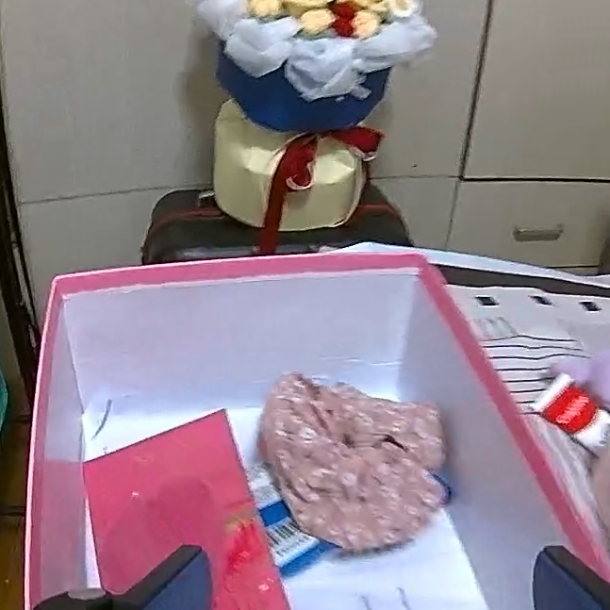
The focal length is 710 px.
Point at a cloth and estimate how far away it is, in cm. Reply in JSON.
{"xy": [349, 461], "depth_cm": 32.8}
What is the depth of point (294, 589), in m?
0.344
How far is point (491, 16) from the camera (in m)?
0.938
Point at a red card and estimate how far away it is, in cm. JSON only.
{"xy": [171, 490], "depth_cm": 31.8}
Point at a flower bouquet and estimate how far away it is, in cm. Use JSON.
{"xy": [328, 14], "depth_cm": 64.7}
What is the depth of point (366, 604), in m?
0.343
